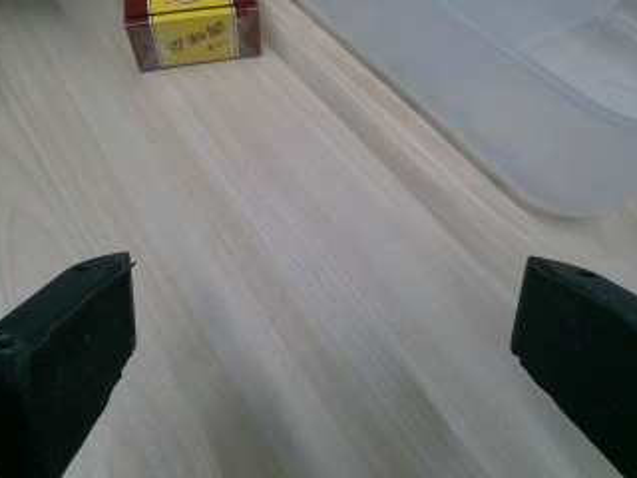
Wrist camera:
Prompt: Please report the distance between the lens and the surface at <578, 441>. [centimetres]
Response: ~12.5 centimetres

Prompt: Which is farther away in this picture, the surface at <160, 54> or the surface at <482, 245>?
Response: the surface at <160, 54>

Prompt: what is distance of the surface at <434, 104> to the camera
[centimetres]
Response: ~17.6 centimetres

Prompt: distance from camera to the surface at <311, 86> in centimetres?
Response: ~19.7 centimetres

Prompt: Kindly provide the distance between the surface at <482, 245> and the surface at <233, 409>. [centimetres]
Response: ~10.0 centimetres

Prompt: How far from the camera would you say the surface at <596, 138> is in centimetres?
Response: ~12.5 centimetres

Prompt: Depth estimate for the surface at <233, 409>, please. [centimetres]
Response: ~12.2 centimetres

Prompt: Judging from the image, how far is the surface at <160, 54> from the surface at <578, 441> in centimetres?
Response: ~21.0 centimetres

